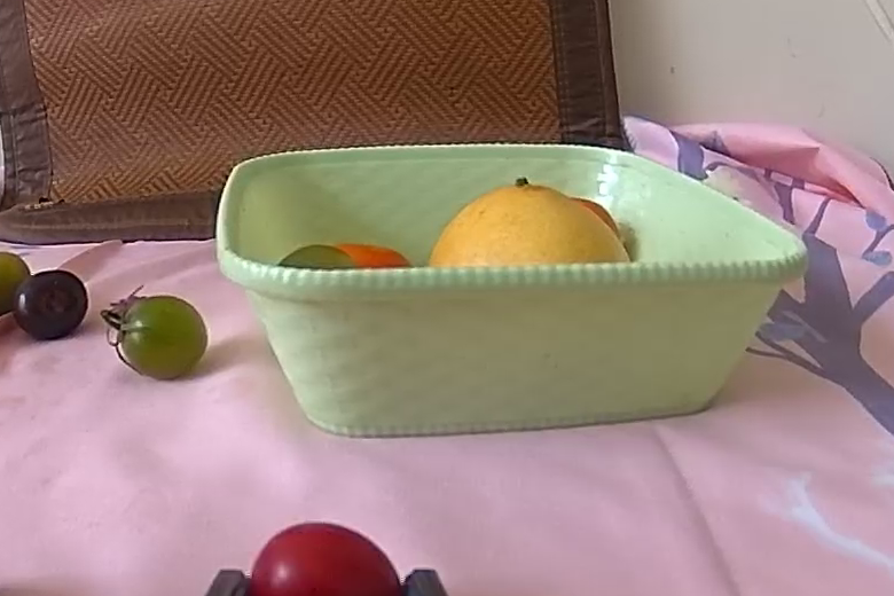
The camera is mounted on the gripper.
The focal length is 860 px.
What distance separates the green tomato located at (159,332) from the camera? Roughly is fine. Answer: ~275 mm.
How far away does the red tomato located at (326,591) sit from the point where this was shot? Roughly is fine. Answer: ~138 mm.
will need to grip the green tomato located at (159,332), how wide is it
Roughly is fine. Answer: ~29 mm.
